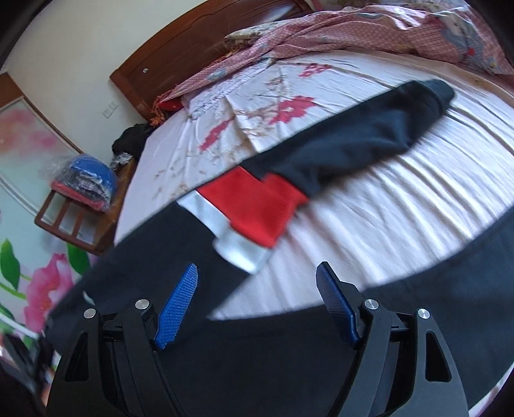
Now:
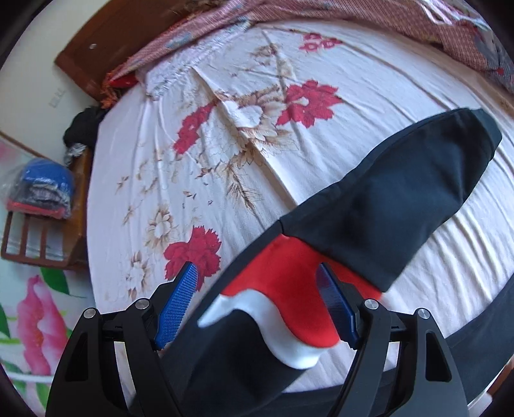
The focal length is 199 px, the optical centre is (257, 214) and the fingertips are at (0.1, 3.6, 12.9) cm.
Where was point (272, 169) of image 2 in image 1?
[255, 148]
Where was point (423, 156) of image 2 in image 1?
[365, 123]
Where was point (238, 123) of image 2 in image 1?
[242, 126]
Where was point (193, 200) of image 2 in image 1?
[204, 175]
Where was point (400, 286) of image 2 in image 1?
[338, 212]
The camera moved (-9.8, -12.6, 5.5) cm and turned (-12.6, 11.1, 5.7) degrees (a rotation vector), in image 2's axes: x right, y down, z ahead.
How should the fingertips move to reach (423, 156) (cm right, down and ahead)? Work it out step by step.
Match in image 1: (365, 123)
Lens distortion: too large to triangulate
Depth by eye ≈ 15.8 cm
Right of the camera ≈ 18.7 cm
Down from the camera ≈ -6.7 cm
Offset = (right, down, depth) − fingertips = (18.7, -6.7, 15.8) − (0.1, 3.6, 12.9) = (18.6, -10.3, 2.9) cm
Would closing now pinch that exact spot? no
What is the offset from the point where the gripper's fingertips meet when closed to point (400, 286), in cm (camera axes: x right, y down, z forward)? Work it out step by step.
Match in image 1: (338, 212)
Lens distortion: too large to triangulate
Depth by eye ≈ 15.3 cm
Right of the camera ≈ 14.5 cm
Down from the camera ≈ 7.3 cm
Offset = (right, down, depth) − fingertips = (14.5, 7.3, 15.3) − (0.1, 3.6, 12.9) = (14.4, 3.7, 2.4) cm
Would closing now pinch that exact spot? no
